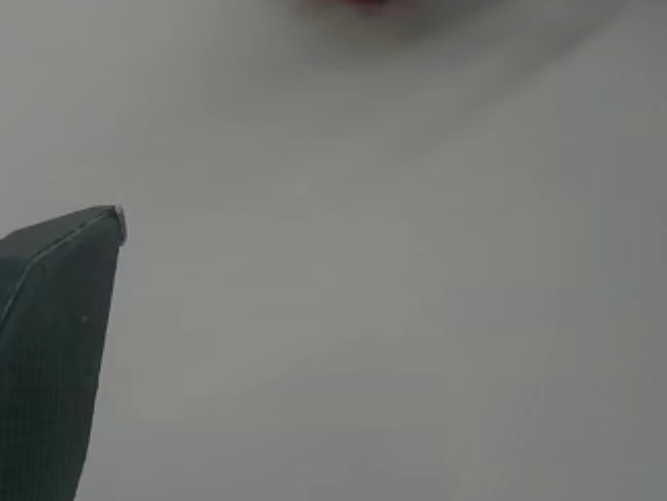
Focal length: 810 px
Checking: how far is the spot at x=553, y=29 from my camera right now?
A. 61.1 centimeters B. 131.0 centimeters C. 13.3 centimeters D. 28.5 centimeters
D
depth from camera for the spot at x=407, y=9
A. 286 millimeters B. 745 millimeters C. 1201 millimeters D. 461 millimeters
A
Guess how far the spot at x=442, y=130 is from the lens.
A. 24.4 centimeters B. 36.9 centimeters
A
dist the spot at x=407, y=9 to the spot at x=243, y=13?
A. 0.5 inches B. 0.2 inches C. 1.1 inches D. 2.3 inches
D
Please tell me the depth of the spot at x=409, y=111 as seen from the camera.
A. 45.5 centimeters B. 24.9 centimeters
B
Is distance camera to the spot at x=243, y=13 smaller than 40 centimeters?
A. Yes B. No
A
